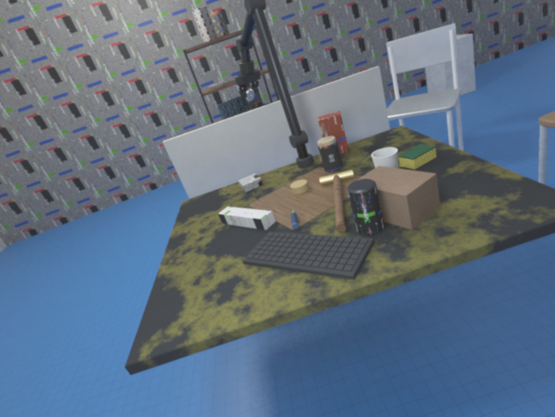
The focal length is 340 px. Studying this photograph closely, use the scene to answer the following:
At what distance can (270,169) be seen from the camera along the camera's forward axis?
1609mm

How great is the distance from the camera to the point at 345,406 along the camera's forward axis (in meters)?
1.112

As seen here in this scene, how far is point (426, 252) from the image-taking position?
0.696 m

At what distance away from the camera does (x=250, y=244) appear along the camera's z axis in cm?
94.9

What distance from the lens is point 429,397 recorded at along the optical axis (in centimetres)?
105.8

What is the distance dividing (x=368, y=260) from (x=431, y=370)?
664 millimetres

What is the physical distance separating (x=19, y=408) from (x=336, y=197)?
176.1cm

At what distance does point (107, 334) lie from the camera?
1.855m

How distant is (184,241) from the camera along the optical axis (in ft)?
3.591

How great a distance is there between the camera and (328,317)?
1.472 meters

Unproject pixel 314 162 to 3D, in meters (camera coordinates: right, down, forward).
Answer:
(0.149, -0.185, 1.363)

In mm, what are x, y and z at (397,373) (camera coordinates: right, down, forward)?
(407, 560, 1156)

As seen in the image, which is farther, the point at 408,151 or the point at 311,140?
the point at 311,140

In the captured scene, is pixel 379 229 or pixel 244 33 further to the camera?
pixel 244 33

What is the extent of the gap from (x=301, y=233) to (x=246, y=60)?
0.969 metres

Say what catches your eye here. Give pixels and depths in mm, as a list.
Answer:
- keyboard [311, 254]: 792 mm
- cylinder [299, 186]: 1131 mm
- box [247, 217]: 1017 mm

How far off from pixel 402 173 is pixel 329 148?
0.376 meters

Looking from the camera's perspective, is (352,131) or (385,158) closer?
(385,158)
